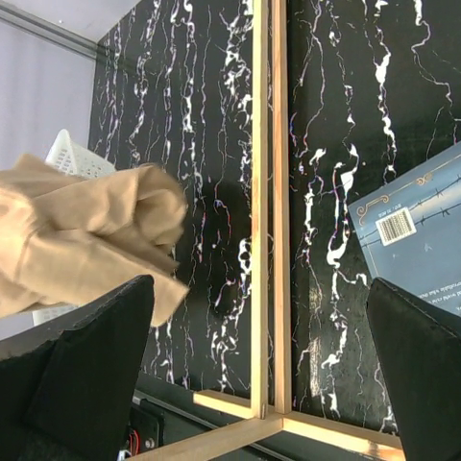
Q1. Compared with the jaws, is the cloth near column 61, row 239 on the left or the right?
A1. left

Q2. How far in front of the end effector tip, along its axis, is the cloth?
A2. 15.9 centimetres

